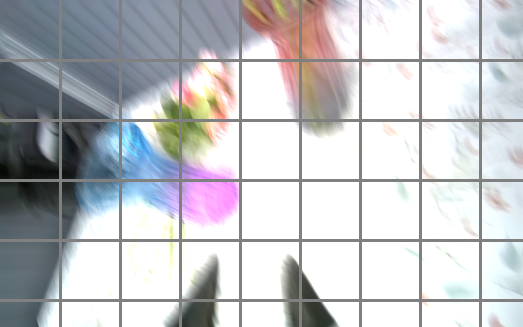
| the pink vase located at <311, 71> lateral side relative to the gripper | right |
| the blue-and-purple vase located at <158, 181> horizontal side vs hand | left |
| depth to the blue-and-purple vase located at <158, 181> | 9 inches |
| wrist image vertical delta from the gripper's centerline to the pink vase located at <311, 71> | up by 3 inches |
